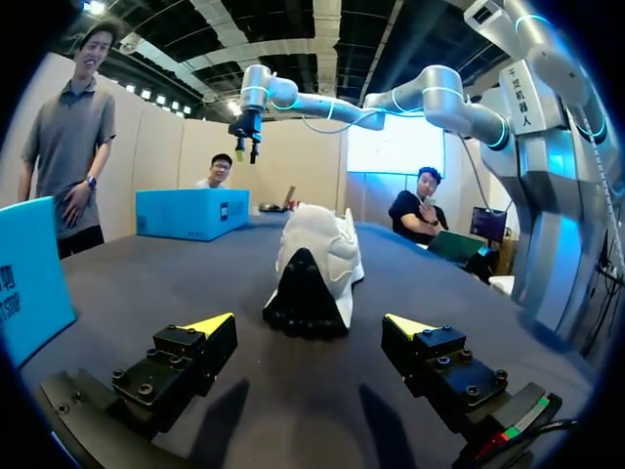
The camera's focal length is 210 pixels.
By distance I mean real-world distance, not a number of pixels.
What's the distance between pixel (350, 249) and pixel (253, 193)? Straight line: 265.7cm.
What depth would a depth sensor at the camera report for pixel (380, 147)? Around 186.8cm.
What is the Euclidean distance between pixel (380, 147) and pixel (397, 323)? Roughly 212.7cm in a straight line.
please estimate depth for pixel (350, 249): The depth is 20.2cm.
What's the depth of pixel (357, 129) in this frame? Pixel (357, 129) sits about 199.2cm away.
